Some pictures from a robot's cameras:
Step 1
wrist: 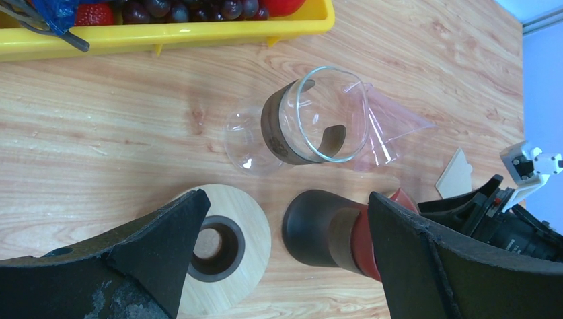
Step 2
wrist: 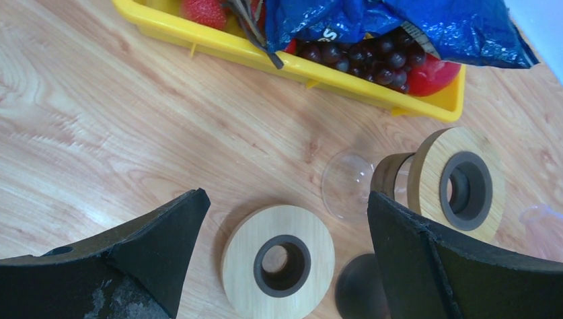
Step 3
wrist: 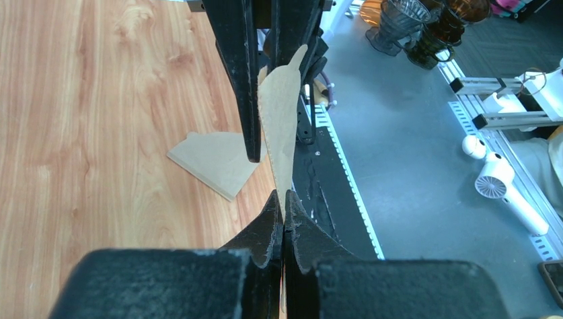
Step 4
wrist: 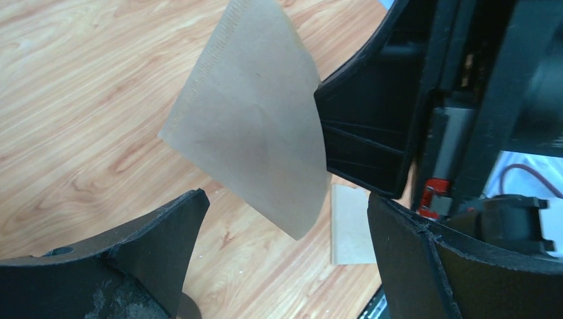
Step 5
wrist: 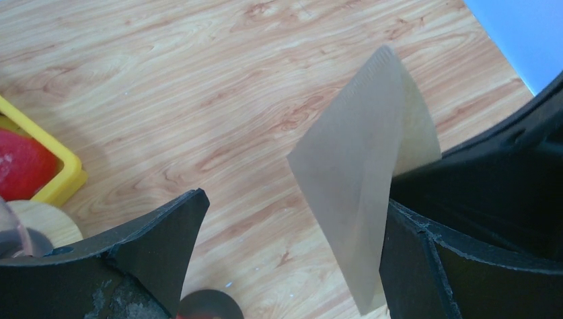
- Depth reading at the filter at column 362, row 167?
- 14.1 centimetres
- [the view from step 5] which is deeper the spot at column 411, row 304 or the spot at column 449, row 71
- the spot at column 449, row 71
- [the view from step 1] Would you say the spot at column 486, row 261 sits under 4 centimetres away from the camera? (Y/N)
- N
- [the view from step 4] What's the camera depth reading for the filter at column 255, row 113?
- 14.7 centimetres
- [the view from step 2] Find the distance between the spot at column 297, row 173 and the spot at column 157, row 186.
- 14.4 centimetres
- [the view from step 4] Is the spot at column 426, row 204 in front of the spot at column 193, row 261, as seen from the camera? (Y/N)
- Y
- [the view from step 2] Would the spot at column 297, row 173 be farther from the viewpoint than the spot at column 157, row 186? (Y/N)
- Y
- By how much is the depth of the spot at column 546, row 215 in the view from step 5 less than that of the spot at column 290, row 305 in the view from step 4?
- 27.4 centimetres
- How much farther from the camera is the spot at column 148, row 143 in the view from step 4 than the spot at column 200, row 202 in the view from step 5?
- 22.4 centimetres
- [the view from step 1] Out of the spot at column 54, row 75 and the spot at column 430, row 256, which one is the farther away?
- the spot at column 54, row 75
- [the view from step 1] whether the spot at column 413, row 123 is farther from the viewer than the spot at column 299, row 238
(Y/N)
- Y
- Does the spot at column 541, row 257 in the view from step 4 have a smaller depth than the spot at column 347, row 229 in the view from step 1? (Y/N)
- N
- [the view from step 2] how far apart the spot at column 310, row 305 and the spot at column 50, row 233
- 24.2 centimetres
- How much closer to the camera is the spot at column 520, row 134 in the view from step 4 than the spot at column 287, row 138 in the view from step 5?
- 31.5 centimetres
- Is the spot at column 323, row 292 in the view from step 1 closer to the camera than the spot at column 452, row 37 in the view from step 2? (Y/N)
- N
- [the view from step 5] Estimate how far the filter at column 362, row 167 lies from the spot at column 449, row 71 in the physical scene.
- 44.3 centimetres
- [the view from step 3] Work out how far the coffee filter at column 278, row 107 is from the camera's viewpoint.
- 11.6 centimetres
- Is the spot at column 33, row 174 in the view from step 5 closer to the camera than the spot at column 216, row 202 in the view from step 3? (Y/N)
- Y
